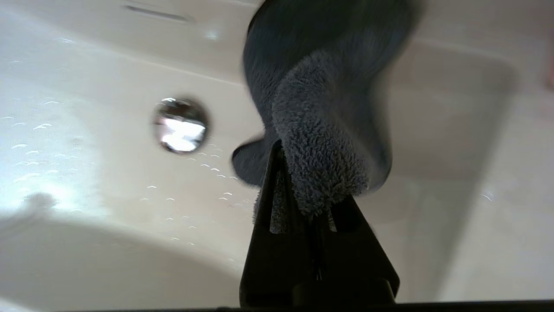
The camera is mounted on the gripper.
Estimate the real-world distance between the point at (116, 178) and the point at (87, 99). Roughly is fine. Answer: About 11cm
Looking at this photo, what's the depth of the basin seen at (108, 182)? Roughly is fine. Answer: About 38cm
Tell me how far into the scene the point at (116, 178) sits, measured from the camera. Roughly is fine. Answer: About 38cm
